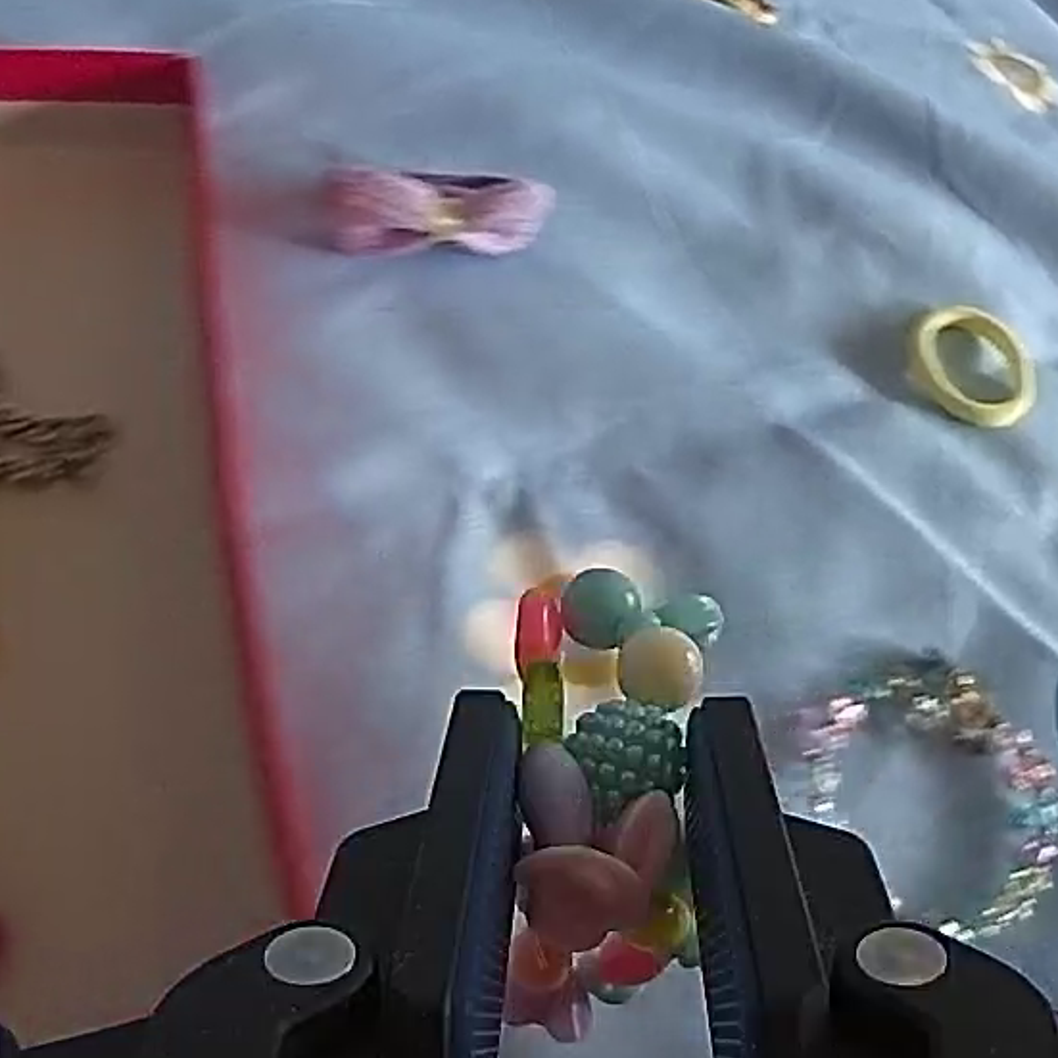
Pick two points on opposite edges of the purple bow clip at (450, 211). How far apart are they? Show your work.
Real size: about 5.1 cm
Opposite edges: (327, 211), (550, 211)
Size in the image = 550 - 327 = 223 px
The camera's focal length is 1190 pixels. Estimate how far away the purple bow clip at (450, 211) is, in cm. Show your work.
Distance from the camera = focal length * real size / size in the image = 1190 * 5.1 / 223 = 27.2 cm
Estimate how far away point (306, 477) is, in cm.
23.1
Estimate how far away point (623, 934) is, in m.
0.110
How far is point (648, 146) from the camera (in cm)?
31.9
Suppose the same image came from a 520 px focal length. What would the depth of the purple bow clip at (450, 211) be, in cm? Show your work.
Distance from the camera = focal length * real size / size in the image = 520 * 5.1 / 223 = 11.9 cm
